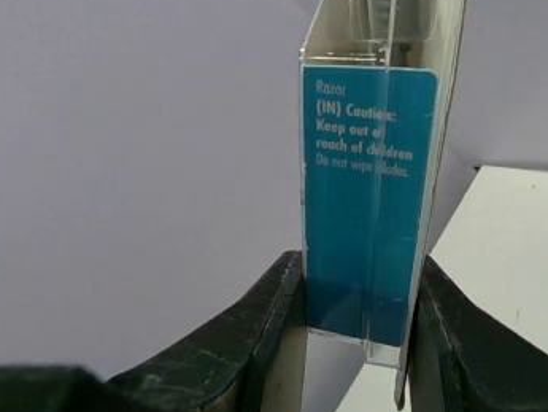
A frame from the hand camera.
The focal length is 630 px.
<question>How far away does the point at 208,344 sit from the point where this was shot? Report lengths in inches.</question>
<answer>3.6 in.</answer>
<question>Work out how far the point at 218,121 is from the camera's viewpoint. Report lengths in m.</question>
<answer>0.757 m.</answer>
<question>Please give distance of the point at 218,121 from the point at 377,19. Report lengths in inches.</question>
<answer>26.3 in.</answer>
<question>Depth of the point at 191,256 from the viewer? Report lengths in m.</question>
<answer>0.765 m.</answer>
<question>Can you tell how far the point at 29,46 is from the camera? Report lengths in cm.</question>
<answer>67.1 cm.</answer>
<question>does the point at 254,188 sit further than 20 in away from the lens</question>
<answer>Yep.</answer>
